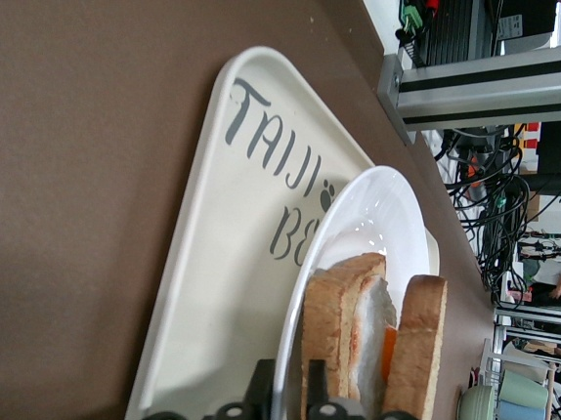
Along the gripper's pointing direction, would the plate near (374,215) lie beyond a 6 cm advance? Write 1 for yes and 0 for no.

1

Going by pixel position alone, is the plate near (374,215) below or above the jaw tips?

above

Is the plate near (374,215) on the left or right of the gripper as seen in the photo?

right

